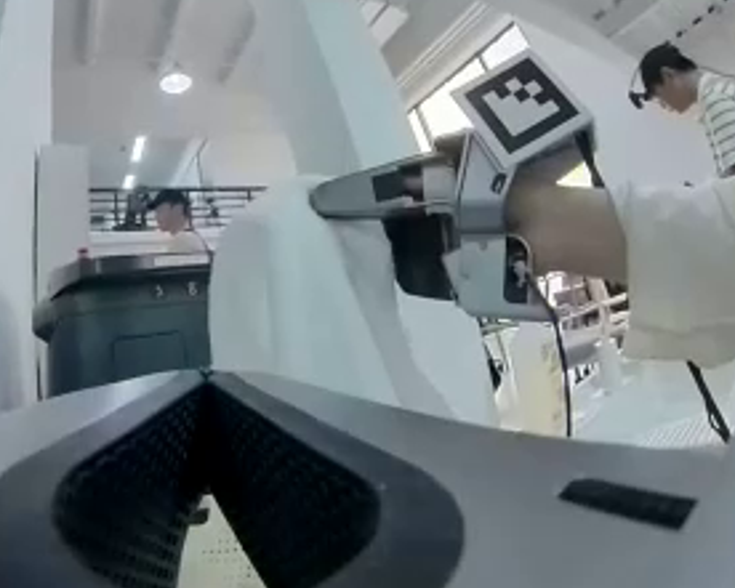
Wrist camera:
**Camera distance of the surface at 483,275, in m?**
0.264 metres from the camera.

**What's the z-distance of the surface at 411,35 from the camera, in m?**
Around 5.986 metres.

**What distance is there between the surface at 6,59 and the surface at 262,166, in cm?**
approx 664.2 centimetres

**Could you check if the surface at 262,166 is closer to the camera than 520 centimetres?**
no

